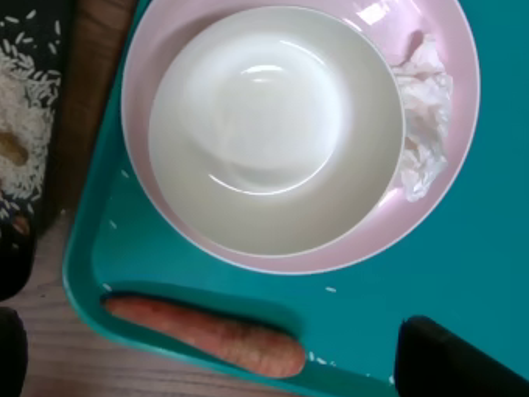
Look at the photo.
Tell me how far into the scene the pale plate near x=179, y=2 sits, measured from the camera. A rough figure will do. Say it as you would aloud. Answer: Twenty-five centimetres.
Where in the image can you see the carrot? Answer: x=204, y=332
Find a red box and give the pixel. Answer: Can't see any red box.
